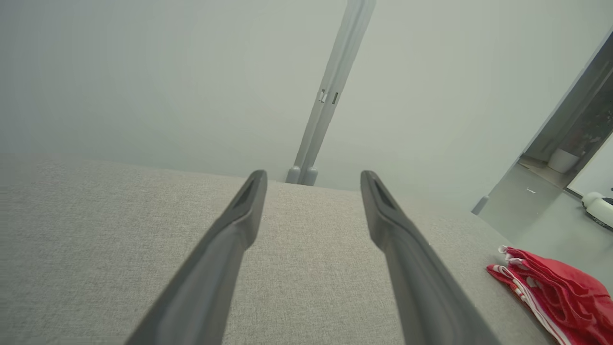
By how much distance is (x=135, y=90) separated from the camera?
0.549 metres

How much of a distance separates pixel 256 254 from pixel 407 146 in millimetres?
750

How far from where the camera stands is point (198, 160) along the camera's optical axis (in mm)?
678

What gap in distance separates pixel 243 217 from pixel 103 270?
223 mm

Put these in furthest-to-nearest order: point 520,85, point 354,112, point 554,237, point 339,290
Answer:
point 554,237, point 520,85, point 354,112, point 339,290

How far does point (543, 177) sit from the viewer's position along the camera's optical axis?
343.6cm

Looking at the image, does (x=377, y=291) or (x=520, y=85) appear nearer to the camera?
(x=377, y=291)

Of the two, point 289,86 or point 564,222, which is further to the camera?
point 564,222

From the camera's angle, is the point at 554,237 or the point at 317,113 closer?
the point at 317,113

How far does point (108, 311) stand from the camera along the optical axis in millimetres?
180

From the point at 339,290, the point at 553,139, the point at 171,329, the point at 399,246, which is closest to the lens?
the point at 171,329

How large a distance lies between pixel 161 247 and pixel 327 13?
605 mm

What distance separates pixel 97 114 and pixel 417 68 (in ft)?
2.897

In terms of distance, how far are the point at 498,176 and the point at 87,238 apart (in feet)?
4.647

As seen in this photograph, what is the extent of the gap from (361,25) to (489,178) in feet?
3.127

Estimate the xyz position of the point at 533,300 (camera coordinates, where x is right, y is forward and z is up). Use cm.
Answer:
(34.1, 33.0, -20.5)

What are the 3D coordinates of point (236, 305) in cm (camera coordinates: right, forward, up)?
(-6.5, 21.6, -13.3)

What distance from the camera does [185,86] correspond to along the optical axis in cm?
57.4

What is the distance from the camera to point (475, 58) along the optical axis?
0.739 meters

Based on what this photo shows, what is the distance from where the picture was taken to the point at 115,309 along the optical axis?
183 millimetres

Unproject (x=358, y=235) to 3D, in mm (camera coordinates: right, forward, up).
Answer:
(81, 360, -109)

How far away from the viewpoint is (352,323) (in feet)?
0.772

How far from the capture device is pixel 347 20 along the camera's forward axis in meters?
0.595
